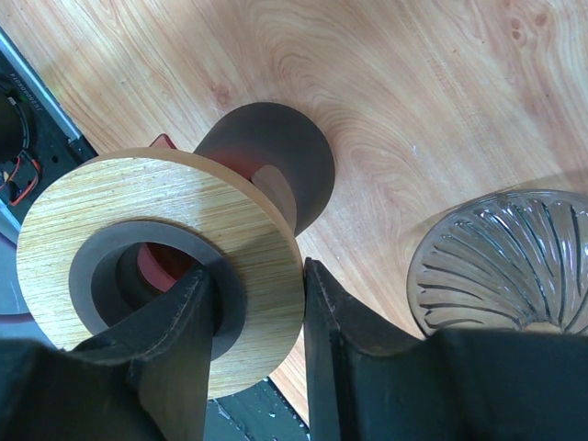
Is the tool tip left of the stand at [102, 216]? No.
